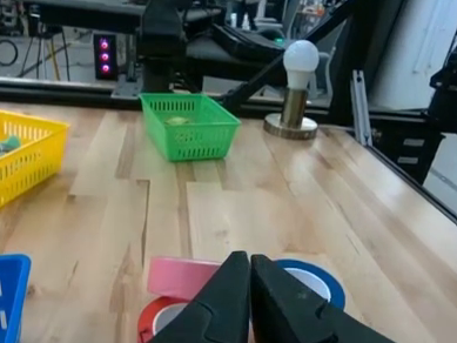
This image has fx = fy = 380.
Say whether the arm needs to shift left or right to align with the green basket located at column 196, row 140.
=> left
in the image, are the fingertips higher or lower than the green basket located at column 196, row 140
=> lower
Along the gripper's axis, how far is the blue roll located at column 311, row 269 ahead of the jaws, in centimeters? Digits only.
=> 13.6
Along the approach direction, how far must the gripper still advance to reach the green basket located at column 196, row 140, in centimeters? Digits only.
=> 43.0
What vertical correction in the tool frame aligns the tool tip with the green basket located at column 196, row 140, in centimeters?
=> down 4.3
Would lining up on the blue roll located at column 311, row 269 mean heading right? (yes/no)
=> yes
